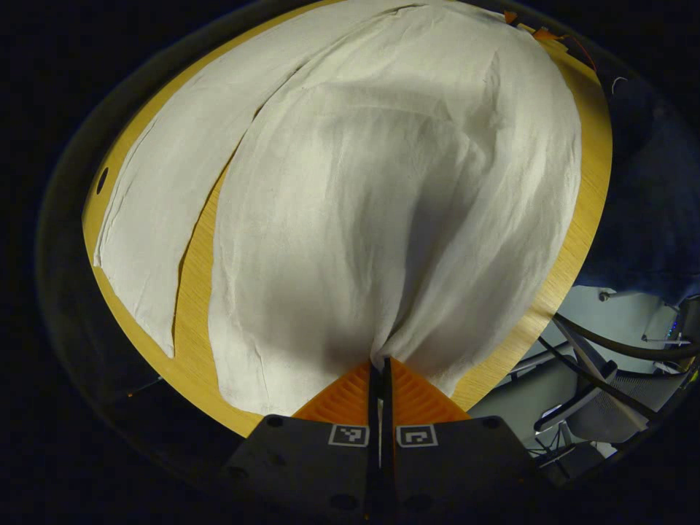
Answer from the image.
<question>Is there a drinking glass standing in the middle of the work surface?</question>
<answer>No, there is not.</answer>
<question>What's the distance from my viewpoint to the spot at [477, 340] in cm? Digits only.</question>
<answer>12</answer>
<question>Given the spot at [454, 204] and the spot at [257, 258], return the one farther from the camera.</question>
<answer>spot at [257, 258]</answer>
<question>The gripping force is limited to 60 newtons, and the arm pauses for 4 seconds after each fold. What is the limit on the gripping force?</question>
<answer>60 newtons</answer>
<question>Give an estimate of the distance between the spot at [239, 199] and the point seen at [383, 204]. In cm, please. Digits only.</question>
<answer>9</answer>
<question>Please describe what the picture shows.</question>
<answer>A gripper with orange fingers pinches the edge of a white cloth spread on a yellowish wooden table, with another piece of white fabric to the left and an office chair in the background.</answer>
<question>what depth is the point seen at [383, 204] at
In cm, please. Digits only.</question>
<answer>13</answer>
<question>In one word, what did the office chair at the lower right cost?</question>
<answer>Unknown</answer>
